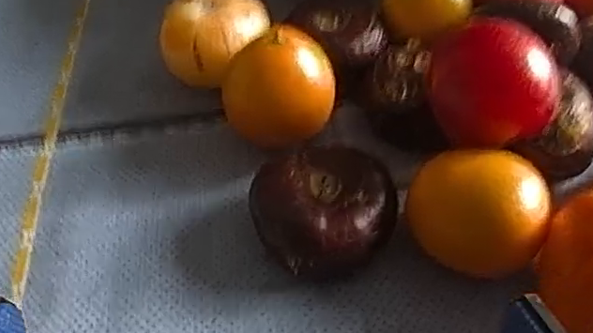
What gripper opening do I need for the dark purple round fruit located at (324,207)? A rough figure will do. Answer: Around 4 centimeters across.
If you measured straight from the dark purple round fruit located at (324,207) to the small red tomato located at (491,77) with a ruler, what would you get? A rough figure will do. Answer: About 6 centimeters.
